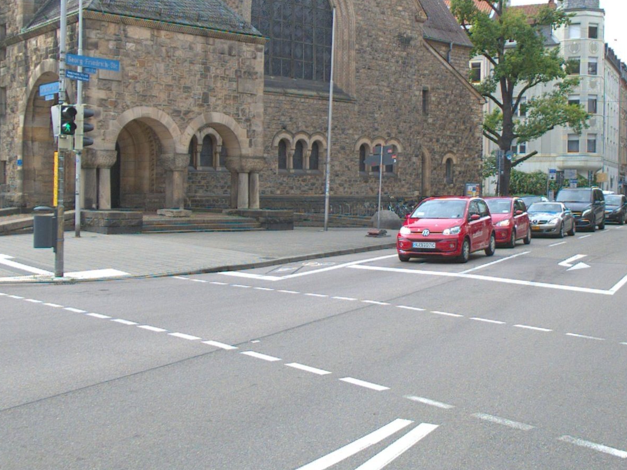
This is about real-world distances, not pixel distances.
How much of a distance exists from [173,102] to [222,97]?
2.03 m

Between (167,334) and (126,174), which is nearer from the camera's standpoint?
(167,334)

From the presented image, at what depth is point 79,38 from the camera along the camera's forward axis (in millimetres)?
24142

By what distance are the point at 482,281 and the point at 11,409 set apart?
10.8 meters

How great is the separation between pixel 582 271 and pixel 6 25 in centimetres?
2415

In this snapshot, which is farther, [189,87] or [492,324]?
[189,87]

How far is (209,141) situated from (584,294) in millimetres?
27295

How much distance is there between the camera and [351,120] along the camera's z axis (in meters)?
43.9

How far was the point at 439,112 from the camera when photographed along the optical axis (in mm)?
49629

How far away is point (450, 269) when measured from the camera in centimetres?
1765

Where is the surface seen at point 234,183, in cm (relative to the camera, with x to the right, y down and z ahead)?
(-294, -183, 3154)

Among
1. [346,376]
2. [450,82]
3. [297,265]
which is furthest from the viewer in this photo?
[450,82]

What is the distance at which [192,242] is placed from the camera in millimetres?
24050

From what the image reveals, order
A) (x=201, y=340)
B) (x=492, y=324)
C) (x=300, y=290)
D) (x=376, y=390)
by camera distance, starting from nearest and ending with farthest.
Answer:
(x=376, y=390), (x=201, y=340), (x=492, y=324), (x=300, y=290)

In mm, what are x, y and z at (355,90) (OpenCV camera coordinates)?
(2155, -7167, 43883)

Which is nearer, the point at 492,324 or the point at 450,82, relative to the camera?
the point at 492,324

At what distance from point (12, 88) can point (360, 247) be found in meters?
15.9

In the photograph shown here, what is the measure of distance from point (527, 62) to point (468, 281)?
5691 cm

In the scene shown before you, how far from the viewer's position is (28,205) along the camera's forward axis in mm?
31429

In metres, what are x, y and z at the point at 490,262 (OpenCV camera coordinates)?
(4.05, 0.60, 19.47)

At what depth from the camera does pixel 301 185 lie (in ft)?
137

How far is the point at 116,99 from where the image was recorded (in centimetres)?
2765

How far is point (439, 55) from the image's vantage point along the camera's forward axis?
54085 mm
